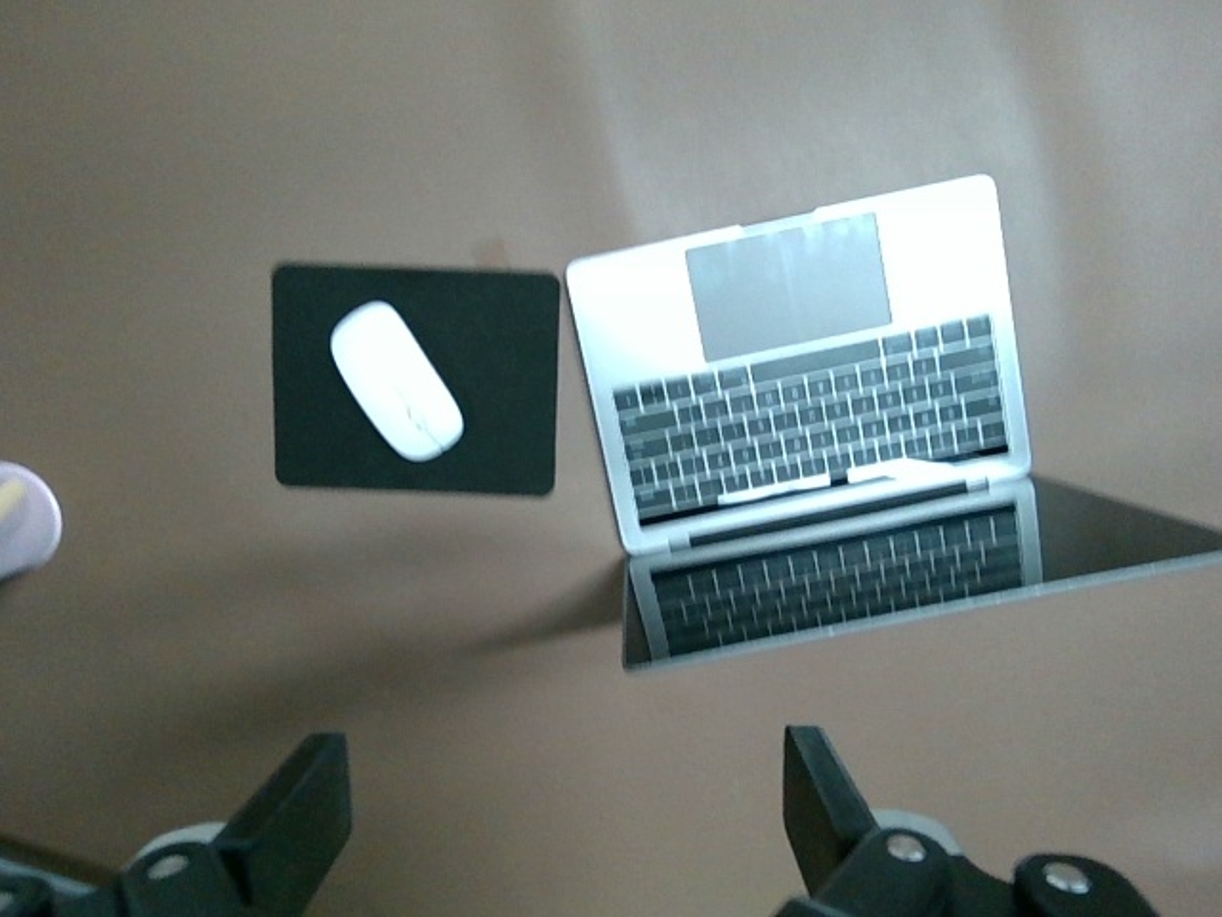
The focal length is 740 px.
Operator: Tapping the white mouse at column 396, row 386 on its right edge sends it which way, away from the centre or toward the centre of the image?
Robot: away from the centre
Operator: Suppose a detector swapped the horizontal pixel positions of the white mouse and the laptop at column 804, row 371, with x growing rightward. Would the x-value it gives the laptop be too small or too large?
Robot: too small
